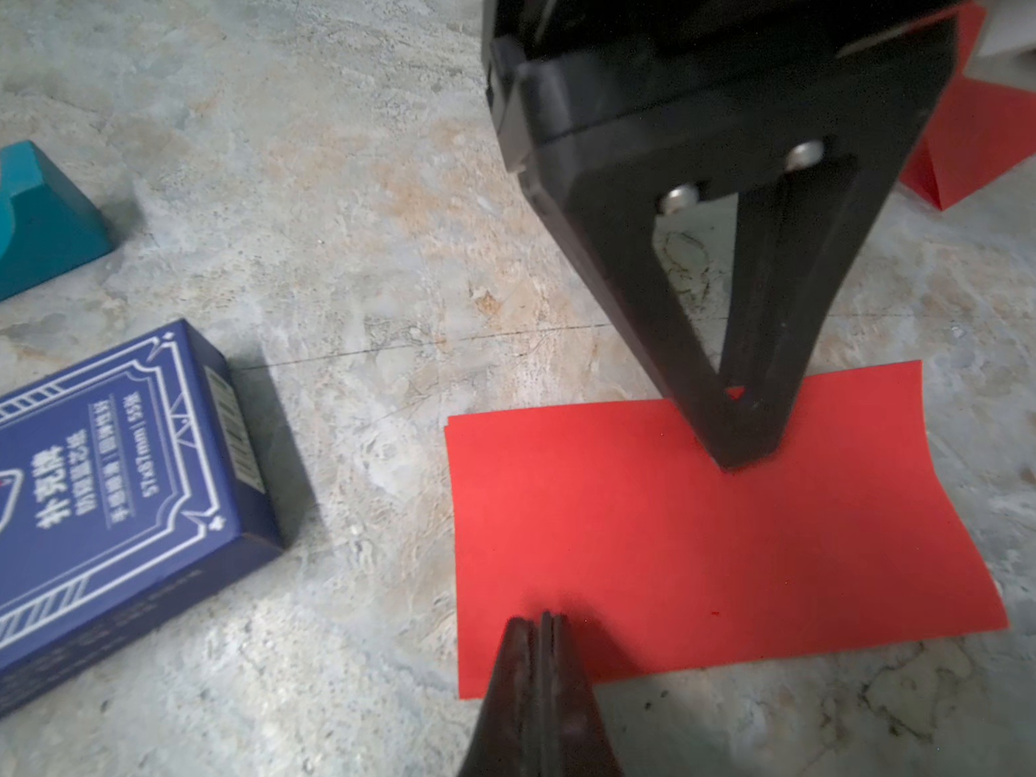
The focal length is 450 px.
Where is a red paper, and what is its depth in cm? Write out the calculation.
Position in the image: (709, 553)
Edges: (456, 558), (947, 496)
Size in pixels = sqrt((947 - 456)^2 + (558 - 496)^2) = 495 px
Real size: about 12.2 cm
Distance = focal length * real size / size in pixels = 450 * 12.2 / 495 = 11.1 cm
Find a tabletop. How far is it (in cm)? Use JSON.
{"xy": [364, 241], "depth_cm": 15.3}
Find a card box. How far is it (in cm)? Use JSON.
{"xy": [54, 497], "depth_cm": 9.3}
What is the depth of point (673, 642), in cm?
9.7
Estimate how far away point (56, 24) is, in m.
0.212
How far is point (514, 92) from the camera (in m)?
0.068
